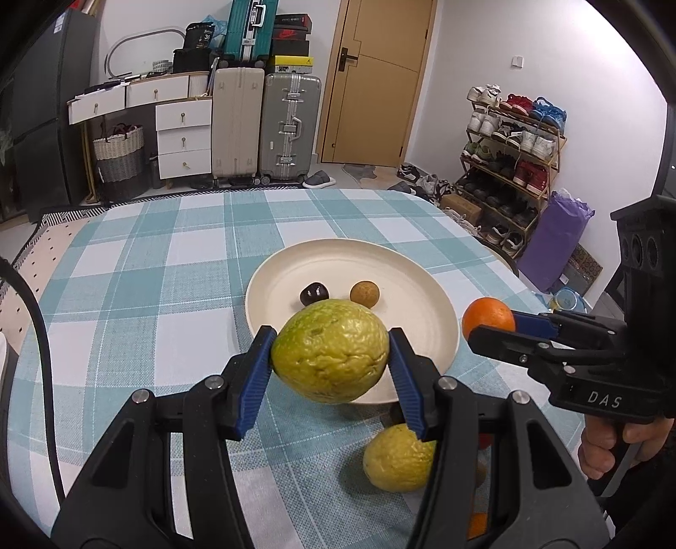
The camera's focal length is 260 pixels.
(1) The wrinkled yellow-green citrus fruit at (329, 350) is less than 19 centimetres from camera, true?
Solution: yes
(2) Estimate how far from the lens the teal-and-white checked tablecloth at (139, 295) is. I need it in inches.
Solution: approx. 9.5 inches
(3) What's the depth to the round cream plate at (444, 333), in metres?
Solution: approx. 0.249 metres
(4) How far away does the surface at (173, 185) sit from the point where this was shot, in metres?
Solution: approx. 1.637 metres
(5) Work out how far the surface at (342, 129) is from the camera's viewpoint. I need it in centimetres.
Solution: approx. 221.7 centimetres
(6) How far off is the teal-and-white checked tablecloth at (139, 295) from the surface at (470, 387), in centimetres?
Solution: approx. 37.5 centimetres
